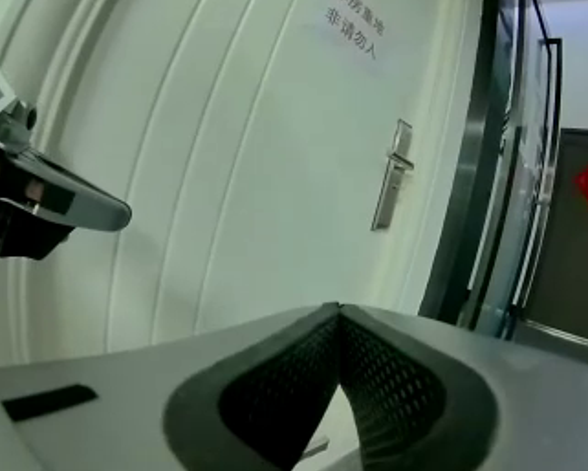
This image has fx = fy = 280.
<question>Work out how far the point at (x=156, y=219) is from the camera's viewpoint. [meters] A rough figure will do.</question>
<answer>roughly 0.44 meters</answer>
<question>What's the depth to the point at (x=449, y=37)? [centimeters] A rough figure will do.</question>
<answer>roughly 70 centimeters</answer>
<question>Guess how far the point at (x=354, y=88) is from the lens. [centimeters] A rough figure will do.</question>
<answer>roughly 59 centimeters</answer>
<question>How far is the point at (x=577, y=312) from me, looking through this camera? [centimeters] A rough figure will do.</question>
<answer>roughly 214 centimeters</answer>
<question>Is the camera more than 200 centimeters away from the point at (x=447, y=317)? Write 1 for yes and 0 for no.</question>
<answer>0</answer>
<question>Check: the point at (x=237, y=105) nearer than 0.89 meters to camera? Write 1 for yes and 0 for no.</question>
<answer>1</answer>
